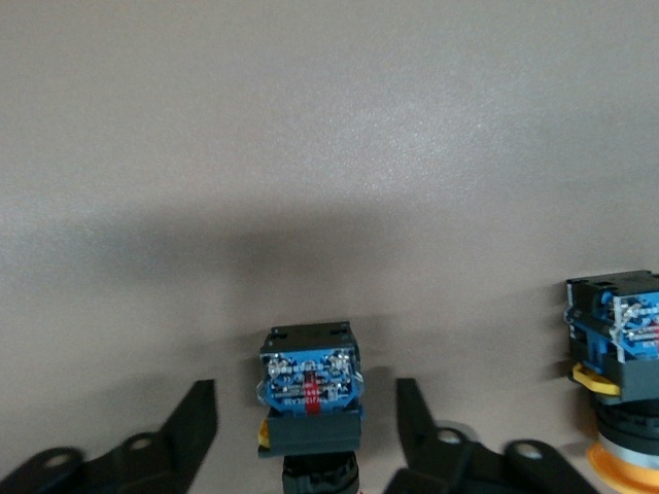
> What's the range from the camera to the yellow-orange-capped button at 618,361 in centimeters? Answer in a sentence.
The distance between the lens and the yellow-orange-capped button at 618,361 is 13.7 cm.
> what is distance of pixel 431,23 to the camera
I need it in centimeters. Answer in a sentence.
The distance between the lens and pixel 431,23 is 14.7 cm.
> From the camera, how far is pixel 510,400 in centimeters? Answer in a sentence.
The range from the camera to pixel 510,400 is 16.8 cm.
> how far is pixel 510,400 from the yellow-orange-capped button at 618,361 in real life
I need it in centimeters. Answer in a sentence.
From the yellow-orange-capped button at 618,361 to pixel 510,400 it is 4.7 cm.
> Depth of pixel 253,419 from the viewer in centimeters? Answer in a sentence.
The camera depth at pixel 253,419 is 16.8 cm.
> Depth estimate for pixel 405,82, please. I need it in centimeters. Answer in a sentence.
From the lens, pixel 405,82 is about 15.0 cm away.
